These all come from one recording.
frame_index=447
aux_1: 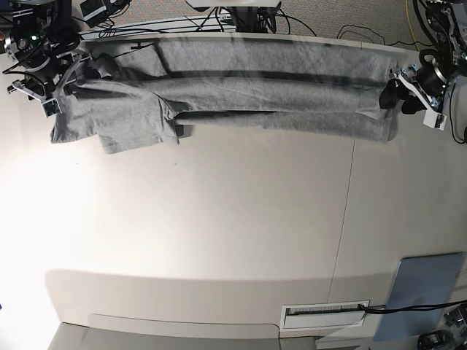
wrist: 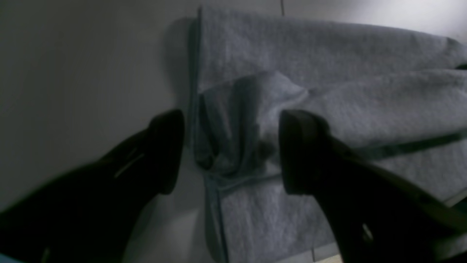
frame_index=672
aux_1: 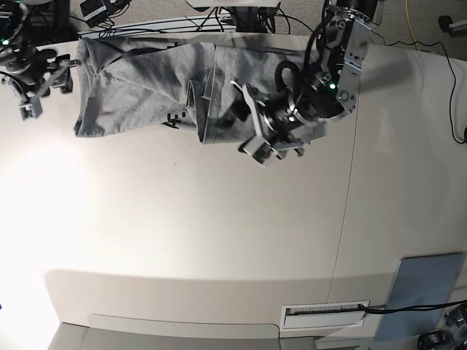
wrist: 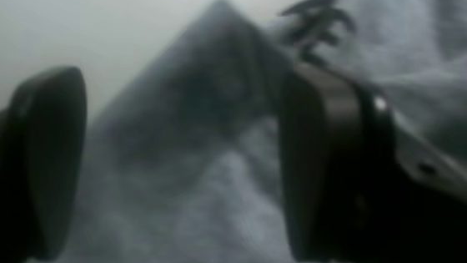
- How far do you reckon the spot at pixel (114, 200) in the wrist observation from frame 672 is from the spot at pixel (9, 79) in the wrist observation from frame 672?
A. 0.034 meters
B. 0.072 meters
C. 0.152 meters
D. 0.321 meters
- B
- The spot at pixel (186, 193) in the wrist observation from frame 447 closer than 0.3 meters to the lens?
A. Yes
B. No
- A
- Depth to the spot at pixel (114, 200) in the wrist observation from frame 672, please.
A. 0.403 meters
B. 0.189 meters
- B
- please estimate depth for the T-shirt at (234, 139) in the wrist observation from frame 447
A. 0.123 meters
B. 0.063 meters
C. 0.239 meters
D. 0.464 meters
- A
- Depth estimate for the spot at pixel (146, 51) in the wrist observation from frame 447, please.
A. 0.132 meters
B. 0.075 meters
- A
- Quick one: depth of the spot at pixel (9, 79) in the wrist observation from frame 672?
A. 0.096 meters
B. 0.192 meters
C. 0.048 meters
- B
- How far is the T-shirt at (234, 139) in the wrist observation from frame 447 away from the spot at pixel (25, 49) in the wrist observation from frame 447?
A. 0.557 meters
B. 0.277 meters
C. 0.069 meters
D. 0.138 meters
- D
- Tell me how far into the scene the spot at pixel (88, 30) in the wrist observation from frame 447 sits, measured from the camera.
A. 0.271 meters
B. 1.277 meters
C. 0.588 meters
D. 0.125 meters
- D
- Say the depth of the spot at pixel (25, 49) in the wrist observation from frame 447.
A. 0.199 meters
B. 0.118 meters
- B
